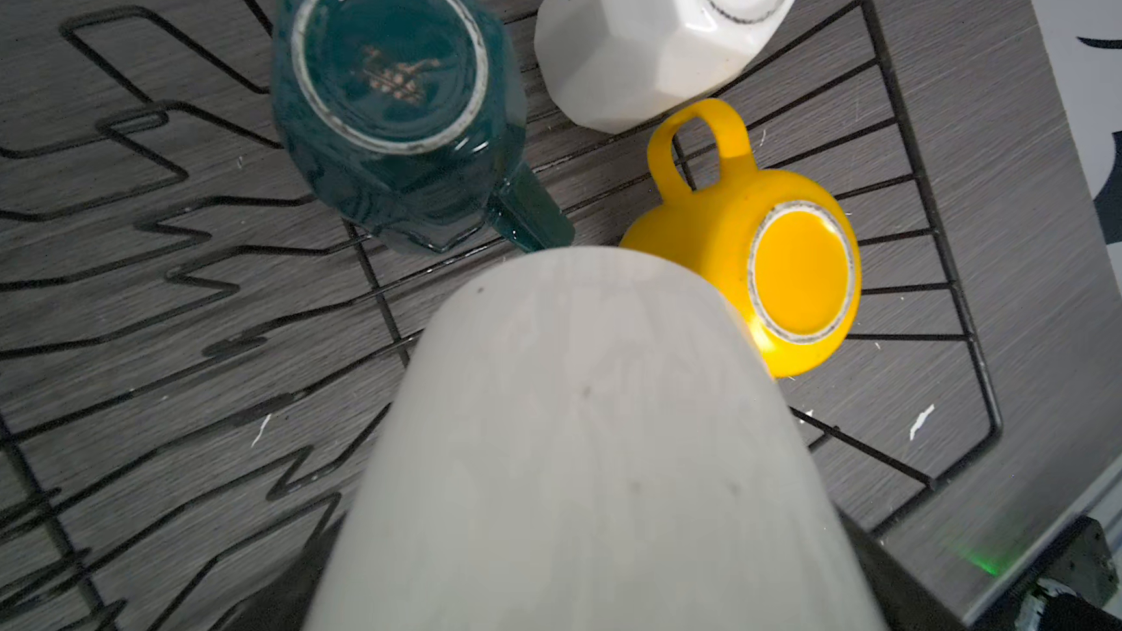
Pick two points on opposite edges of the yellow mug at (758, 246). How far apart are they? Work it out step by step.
Real span ≈ 12.4 cm
Edges: (647, 152), (851, 325)
Span in pixels = √((851 - 647)² + (325 - 152)²) = 267 px
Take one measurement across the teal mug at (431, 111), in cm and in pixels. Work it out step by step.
Real span ≈ 6.7 cm
Edges: (291, 158), (521, 81)
Span in pixels = √((521 - 291)² + (158 - 81)²) = 243 px
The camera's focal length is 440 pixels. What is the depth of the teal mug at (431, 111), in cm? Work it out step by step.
Depth = focal length × real span / span in pixels = 440 × 6.7 / 243 = 12.1 cm
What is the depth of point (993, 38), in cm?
38.7
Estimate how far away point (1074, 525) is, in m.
0.39
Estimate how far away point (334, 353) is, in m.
0.23
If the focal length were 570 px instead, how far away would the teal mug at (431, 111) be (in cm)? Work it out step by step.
Depth = focal length × real span / span in pixels = 570 × 6.7 / 243 = 15.7 cm
